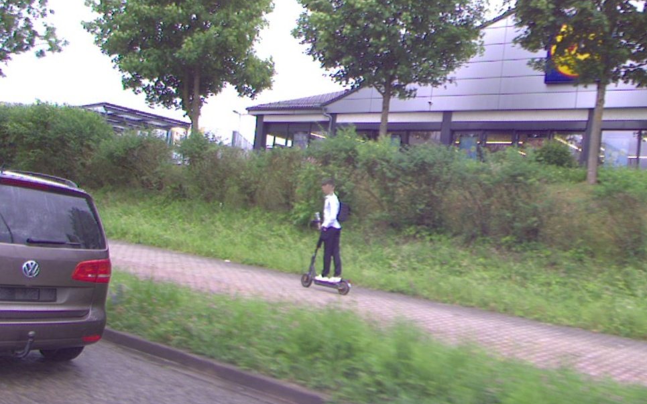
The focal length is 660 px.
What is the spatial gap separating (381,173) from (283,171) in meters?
3.80

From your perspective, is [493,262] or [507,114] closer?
[493,262]

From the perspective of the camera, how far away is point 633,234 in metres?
13.0

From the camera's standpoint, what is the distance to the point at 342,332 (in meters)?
5.93

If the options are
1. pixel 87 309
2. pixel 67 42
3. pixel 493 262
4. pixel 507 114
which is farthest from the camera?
pixel 507 114

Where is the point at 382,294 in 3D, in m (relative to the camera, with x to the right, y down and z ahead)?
(1.17, 1.74, 12.82)

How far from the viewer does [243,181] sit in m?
21.4

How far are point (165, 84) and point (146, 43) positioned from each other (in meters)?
2.23

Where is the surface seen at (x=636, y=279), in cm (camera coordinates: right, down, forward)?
(634, 150, 1257)

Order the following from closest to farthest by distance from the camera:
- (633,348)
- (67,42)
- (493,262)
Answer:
(633,348) → (493,262) → (67,42)

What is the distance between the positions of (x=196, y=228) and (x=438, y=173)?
8.47m

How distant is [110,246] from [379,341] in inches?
104

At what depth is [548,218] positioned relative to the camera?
47.5 ft

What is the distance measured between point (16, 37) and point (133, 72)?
1139 cm

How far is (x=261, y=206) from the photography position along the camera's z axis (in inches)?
841

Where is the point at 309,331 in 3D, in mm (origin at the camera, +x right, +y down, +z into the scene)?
(-119, 1180, 6272)

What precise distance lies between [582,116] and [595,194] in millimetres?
8804

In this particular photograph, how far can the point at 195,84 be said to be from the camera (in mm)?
28700

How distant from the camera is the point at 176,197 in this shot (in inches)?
936

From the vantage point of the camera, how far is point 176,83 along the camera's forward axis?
29.6m

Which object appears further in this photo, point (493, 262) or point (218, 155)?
point (218, 155)

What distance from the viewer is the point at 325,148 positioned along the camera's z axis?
18594mm

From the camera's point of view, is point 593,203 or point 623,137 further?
point 623,137
